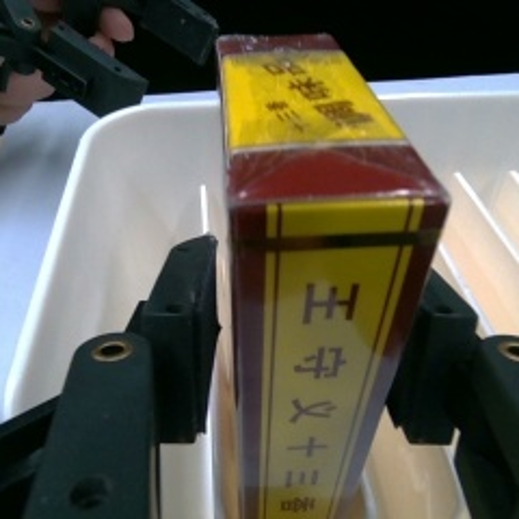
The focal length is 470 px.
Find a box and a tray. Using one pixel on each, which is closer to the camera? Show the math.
Box: at (321, 217), depth ≈ 5.1 cm
Tray: at (115, 184), depth ≈ 16.9 cm
Depths: 5.1 < 16.9
Closer to the camera: box
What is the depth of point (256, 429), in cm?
7.7
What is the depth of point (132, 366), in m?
0.07
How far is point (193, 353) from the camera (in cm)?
7.6
